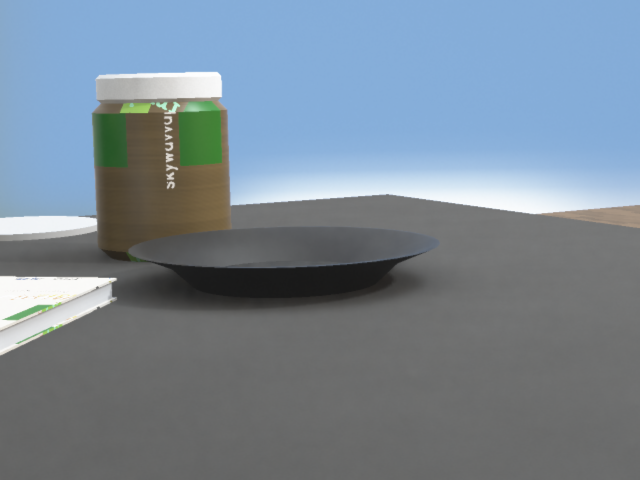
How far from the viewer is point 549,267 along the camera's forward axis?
0.585m

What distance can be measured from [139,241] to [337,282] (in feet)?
0.497

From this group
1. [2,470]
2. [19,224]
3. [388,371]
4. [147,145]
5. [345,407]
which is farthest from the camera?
[19,224]

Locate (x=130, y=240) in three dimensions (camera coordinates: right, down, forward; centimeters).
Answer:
(-9.9, 0.0, 62.8)

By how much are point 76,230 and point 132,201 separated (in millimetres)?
146

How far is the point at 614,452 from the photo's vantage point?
0.962ft

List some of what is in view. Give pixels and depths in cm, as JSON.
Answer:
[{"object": "plate", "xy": [283, 254], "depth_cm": 60.3}]

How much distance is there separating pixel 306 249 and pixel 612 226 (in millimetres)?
231

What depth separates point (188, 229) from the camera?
62.9 cm

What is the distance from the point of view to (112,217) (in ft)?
2.076

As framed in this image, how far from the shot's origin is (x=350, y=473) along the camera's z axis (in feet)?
0.925

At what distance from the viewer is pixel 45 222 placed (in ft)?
2.622

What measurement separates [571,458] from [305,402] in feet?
0.283

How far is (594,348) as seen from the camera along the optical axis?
1.335ft

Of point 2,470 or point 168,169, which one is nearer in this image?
point 2,470

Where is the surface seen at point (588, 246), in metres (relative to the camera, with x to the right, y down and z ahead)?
(0.146, 0.004, 0.655)

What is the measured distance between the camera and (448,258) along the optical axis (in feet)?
2.041

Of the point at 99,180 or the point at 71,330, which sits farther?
the point at 99,180
